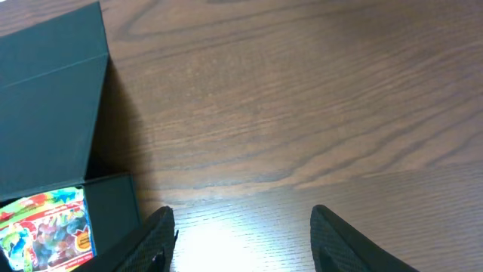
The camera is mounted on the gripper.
> Which way is the lid at <54, 55> from the gripper, left or right?
Left
> how far is the lid at <54, 55> in front of gripper along the direction its pointing
A rough figure will do. Write numbers in words.
Twenty-nine centimetres
